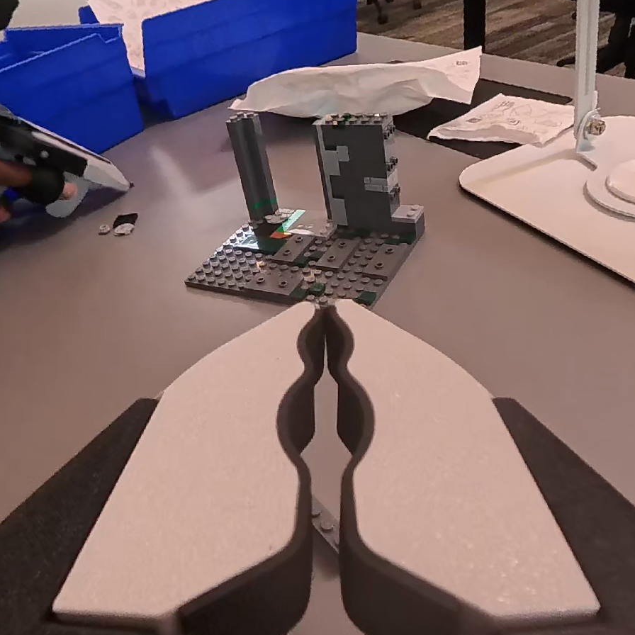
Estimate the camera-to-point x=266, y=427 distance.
Close to 8.9 centimetres.

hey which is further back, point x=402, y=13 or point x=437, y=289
Point x=402, y=13 is the farther one.

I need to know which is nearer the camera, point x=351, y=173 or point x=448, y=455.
Point x=448, y=455 is closer to the camera.

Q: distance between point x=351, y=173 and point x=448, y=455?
Somewhere around 29.6 centimetres.

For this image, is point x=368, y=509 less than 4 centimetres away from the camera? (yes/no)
no

